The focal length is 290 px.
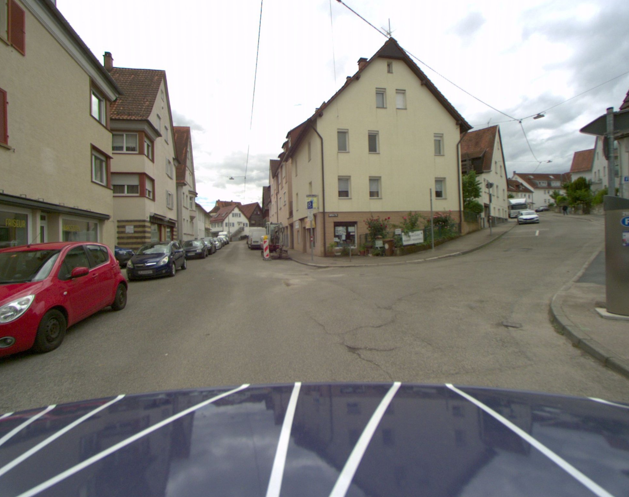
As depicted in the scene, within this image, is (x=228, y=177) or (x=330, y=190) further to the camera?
(x=228, y=177)

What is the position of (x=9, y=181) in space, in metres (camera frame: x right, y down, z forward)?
(-8.55, -1.88, 7.72)

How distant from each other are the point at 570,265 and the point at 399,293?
678cm

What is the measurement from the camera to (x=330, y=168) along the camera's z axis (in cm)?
1853

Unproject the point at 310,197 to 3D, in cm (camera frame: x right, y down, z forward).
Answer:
(-29, -370, 2094)

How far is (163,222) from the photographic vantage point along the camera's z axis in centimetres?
2304

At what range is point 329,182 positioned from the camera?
60.8 feet

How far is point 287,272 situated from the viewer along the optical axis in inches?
517

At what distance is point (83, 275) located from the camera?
5210mm

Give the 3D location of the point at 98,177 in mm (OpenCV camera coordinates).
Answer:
(-10501, -3469, 13617)

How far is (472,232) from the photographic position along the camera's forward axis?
2307 cm

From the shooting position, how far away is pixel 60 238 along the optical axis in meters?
9.99

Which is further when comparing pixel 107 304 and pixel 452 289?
pixel 452 289

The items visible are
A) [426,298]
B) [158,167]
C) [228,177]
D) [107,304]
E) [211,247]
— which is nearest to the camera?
[107,304]

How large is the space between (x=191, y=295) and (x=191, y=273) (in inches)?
221

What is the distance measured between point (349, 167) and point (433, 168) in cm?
604

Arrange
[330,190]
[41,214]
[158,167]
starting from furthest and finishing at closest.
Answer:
1. [158,167]
2. [330,190]
3. [41,214]

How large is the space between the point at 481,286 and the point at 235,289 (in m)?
6.84

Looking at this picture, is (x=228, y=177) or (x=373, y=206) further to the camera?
(x=228, y=177)

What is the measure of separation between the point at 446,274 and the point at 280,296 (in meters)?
5.86

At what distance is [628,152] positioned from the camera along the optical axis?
986 centimetres

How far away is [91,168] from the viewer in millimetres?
12271

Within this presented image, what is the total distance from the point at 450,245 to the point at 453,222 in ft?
10.1
